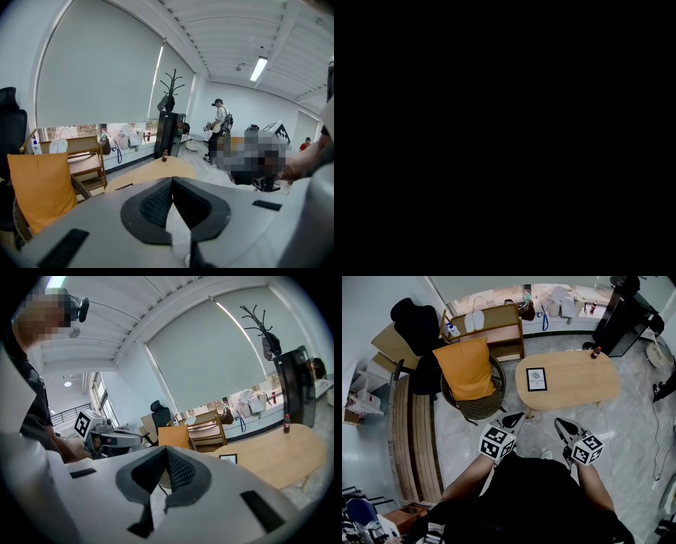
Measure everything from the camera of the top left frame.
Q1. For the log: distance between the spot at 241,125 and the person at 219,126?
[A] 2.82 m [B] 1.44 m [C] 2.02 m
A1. C

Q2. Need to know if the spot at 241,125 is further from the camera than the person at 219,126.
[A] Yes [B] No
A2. A

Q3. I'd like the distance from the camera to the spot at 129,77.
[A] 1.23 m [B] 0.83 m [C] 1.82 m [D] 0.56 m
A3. A

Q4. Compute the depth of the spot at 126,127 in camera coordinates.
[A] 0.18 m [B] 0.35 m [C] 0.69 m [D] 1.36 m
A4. D

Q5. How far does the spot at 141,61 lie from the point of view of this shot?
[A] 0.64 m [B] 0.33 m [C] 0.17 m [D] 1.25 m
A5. D

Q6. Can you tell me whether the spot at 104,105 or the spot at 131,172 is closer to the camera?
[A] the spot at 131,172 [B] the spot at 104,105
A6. A

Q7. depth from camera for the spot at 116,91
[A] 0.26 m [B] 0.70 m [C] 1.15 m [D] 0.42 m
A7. C

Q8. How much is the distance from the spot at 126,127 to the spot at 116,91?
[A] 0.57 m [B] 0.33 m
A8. A

